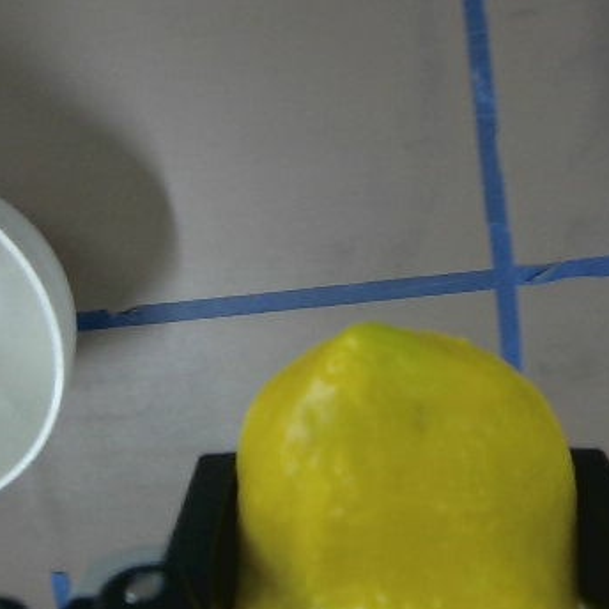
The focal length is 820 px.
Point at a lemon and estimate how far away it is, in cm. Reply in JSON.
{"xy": [408, 475], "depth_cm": 11.9}
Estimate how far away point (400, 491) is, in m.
0.118
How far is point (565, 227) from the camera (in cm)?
37.8
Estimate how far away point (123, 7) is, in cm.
36.6
